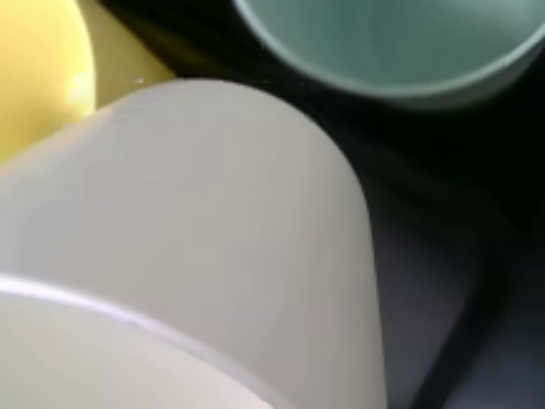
**How far does the spot at pixel x=455, y=18 lie from the point of view of this shot? Say it as you would aloud.**
Two hundred thirty-four millimetres.

**Of the white cup at pixel x=59, y=390 and the spot at pixel x=94, y=199, which has the smaller depth?**
The spot at pixel x=94, y=199.

**Is the spot at pixel x=440, y=6 less than 100 millimetres from the camera?**
No.

**Give me the range from the camera to the spot at pixel x=455, y=171. Say it as you would aloud.**
Two hundred thirty-one millimetres.

**Is distance camera to the spot at pixel x=367, y=159 smaller than 400 millimetres?**
Yes.

